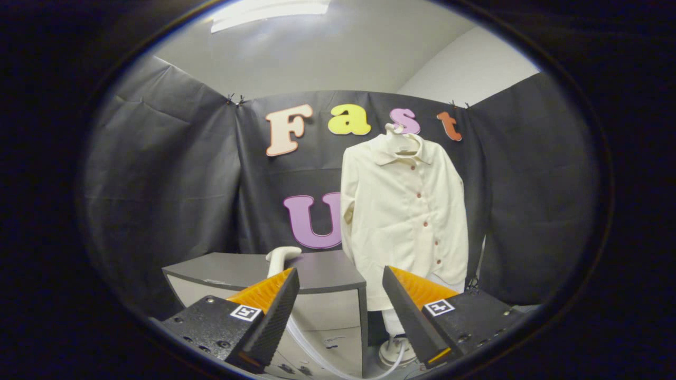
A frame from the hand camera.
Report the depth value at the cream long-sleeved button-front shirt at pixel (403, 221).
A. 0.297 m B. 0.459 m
B
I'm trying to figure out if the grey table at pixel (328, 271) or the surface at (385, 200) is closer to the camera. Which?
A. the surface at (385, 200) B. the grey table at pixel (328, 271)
B
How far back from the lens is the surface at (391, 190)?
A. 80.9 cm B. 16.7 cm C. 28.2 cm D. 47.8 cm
D
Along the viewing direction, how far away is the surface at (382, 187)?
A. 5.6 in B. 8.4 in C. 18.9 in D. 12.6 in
C
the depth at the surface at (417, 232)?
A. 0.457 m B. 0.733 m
A
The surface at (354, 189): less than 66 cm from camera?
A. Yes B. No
A
